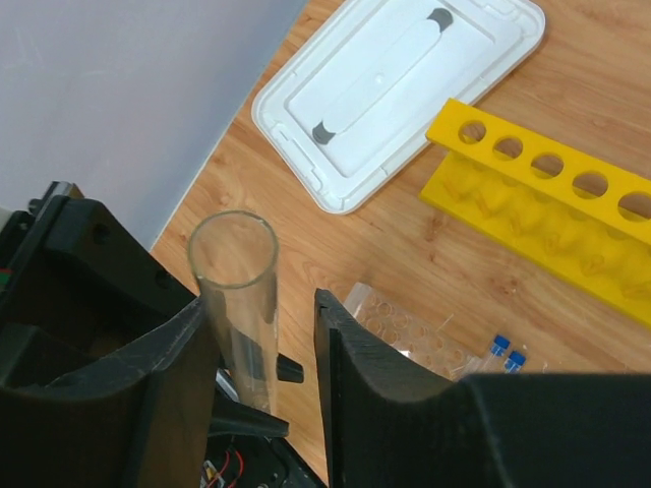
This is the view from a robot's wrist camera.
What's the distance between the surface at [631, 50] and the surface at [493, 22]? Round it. In the real scene, the surface at [631, 50] and the surface at [493, 22] are separated by 13 cm, point to point.
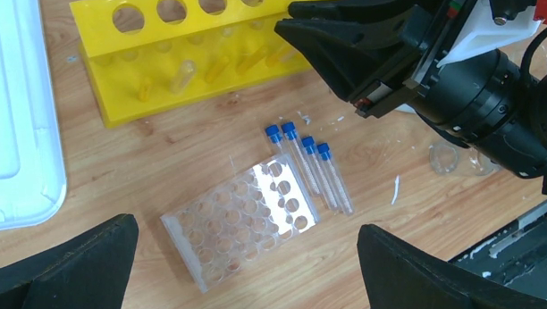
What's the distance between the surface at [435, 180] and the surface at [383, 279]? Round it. In the real scene, the surface at [435, 180] and the surface at [383, 279] are separated by 39 cm, point to point.
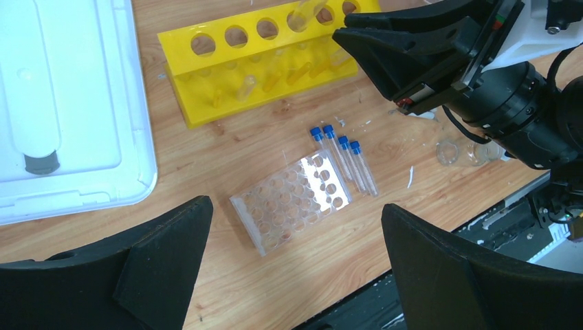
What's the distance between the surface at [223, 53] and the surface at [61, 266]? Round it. In the real scene, the surface at [223, 53] and the surface at [61, 266] are separated by 25 cm, point to point.
